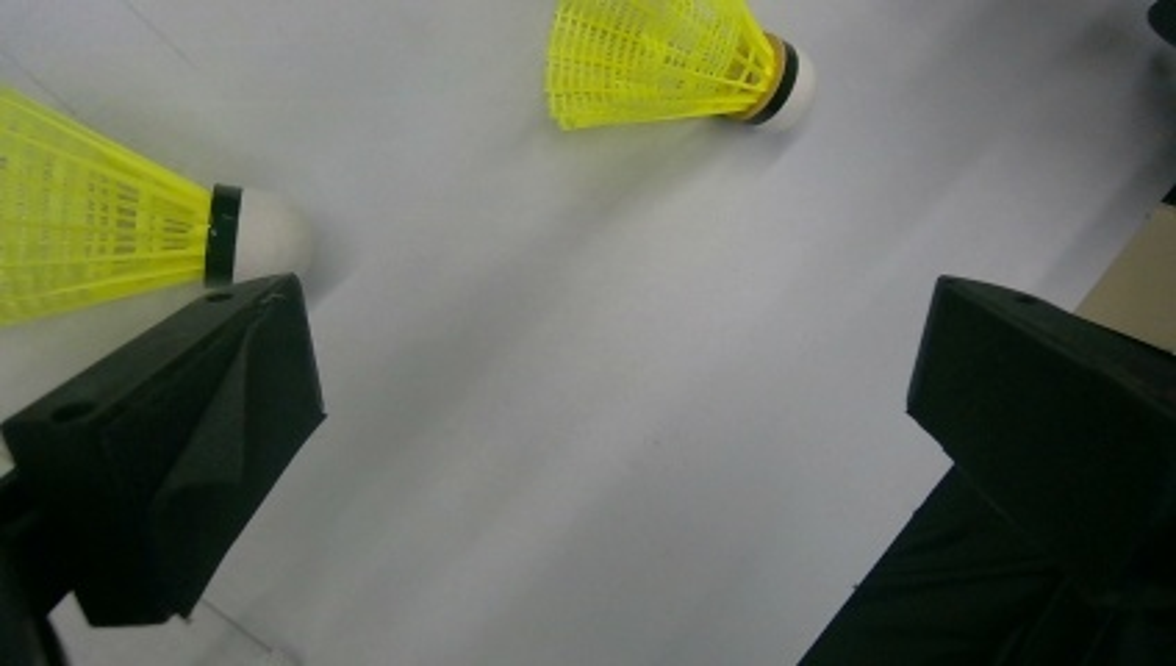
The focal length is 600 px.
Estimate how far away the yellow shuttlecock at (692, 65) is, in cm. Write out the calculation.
Actual size ≈ 8.0 cm
Endpoints: (547, 65), (811, 65)
Size in pixels = 811 − 547 = 264 px
Distance from the camera = focal length × actual size ÷ size in pixels = 600 × 8.0 ÷ 264 = 18.2 cm
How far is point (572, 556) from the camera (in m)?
0.193
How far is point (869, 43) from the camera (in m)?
0.214
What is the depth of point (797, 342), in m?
0.212
